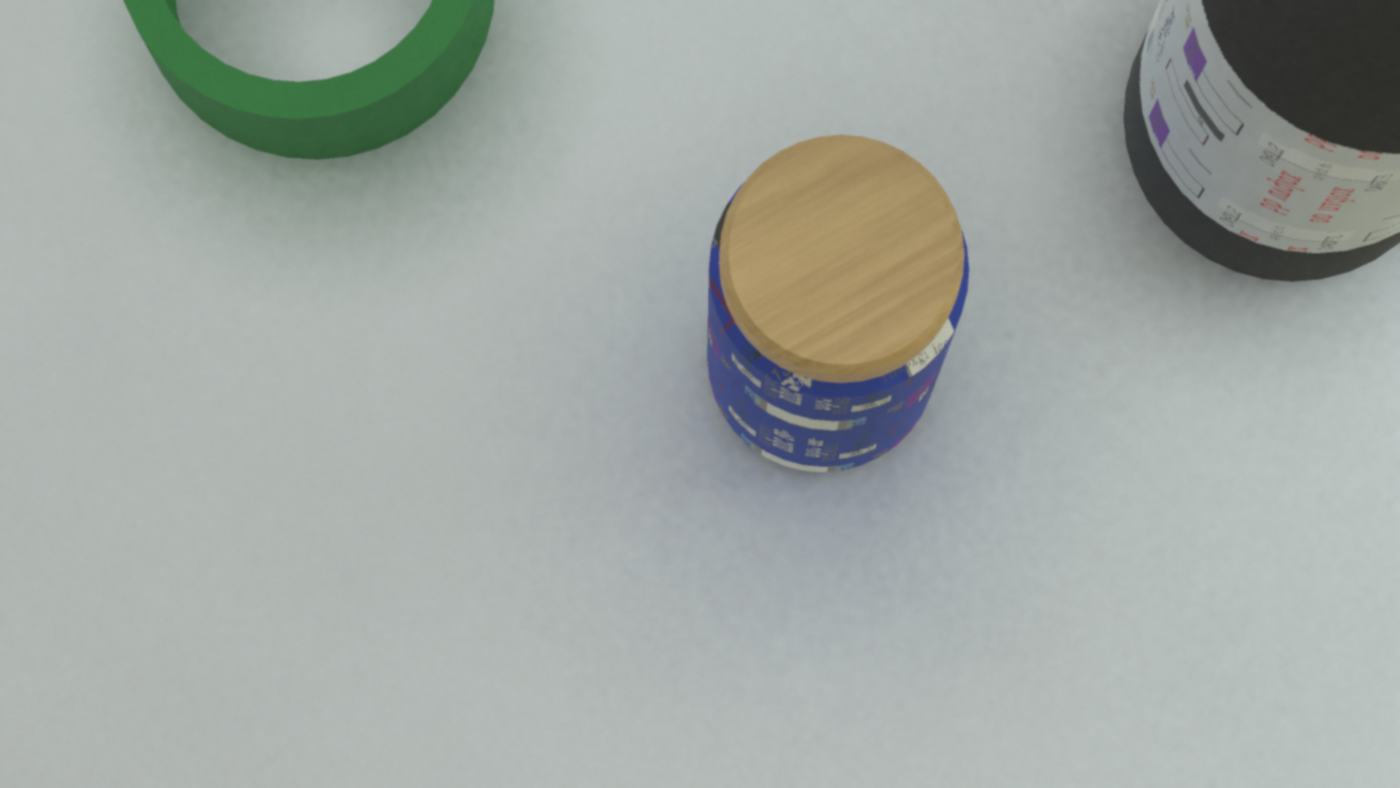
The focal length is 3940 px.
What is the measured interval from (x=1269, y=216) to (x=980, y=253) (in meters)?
0.097

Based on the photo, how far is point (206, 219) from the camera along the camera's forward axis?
3.416 feet

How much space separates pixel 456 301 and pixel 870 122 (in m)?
0.120

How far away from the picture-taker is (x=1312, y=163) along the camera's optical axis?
908mm

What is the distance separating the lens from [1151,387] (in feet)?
3.394

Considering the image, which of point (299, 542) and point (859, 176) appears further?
point (299, 542)

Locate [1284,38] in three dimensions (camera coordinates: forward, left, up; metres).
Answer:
(0.839, -0.125, 0.076)

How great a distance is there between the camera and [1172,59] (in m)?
0.945

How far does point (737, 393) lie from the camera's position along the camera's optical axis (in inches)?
37.91

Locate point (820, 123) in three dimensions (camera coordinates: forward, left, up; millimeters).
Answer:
(1045, -32, 72)

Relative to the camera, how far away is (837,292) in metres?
0.886

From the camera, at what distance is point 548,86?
104.7cm

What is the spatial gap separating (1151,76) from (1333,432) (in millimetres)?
115

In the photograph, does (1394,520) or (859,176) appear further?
(1394,520)

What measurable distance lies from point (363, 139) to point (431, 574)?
0.378 feet

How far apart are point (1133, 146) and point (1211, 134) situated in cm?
9.3

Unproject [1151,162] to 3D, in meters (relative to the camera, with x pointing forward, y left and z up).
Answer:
(1.015, -0.116, 0.060)

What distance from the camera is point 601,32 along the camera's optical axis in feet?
3.443

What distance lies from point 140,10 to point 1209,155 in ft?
0.894

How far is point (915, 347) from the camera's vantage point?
886 millimetres
